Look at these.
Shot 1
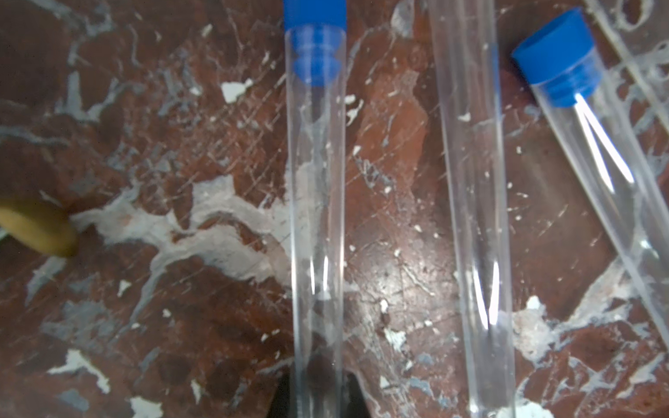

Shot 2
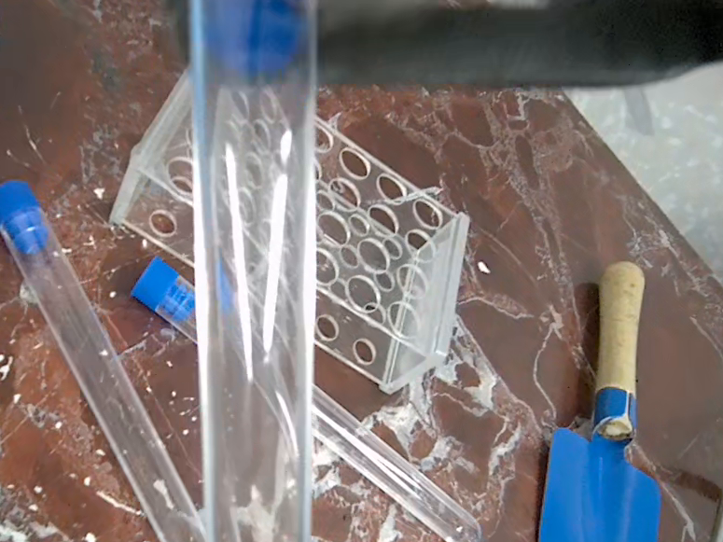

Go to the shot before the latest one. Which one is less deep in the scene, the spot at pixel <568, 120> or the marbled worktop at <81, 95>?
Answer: the marbled worktop at <81, 95>
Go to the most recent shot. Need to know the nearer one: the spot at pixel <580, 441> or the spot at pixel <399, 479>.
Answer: the spot at pixel <399, 479>
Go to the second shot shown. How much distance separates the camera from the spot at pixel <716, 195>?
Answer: 552mm
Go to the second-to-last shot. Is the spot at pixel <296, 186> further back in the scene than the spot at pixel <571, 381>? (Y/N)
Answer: N
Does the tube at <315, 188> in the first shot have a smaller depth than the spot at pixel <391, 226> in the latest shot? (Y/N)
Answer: Y
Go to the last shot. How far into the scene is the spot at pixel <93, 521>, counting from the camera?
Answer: 175mm
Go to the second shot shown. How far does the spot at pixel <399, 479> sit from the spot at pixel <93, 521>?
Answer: 122mm
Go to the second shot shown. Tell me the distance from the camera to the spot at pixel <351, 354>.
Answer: 263mm
